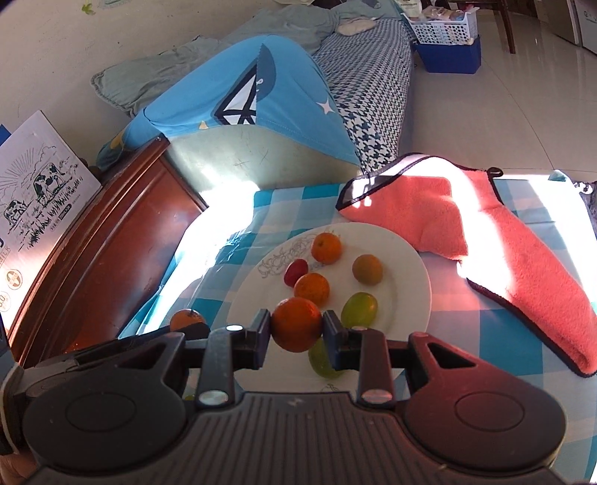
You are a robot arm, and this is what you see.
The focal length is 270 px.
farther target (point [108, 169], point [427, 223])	Point [108, 169]
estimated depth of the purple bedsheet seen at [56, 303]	Not in the image
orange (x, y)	[296, 324]
